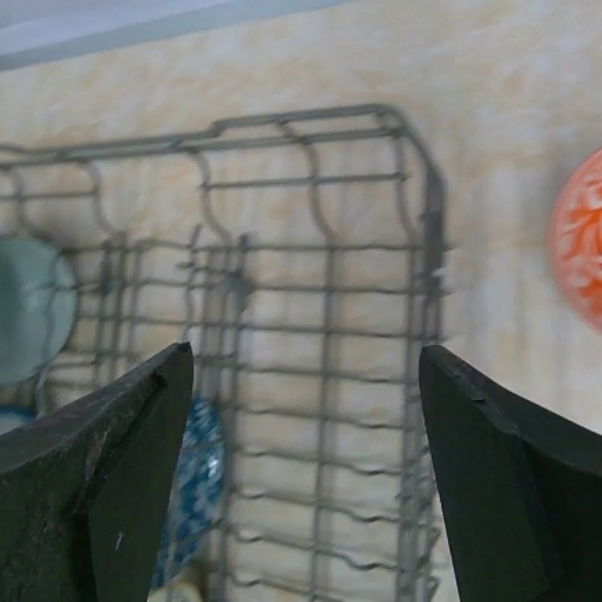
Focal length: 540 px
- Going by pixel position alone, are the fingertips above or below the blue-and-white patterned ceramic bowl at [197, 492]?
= above
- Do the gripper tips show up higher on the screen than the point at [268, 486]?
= yes
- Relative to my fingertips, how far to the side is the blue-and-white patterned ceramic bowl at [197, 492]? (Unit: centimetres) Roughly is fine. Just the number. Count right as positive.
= -8
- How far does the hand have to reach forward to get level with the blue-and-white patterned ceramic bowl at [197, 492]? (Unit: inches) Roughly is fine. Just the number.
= 2
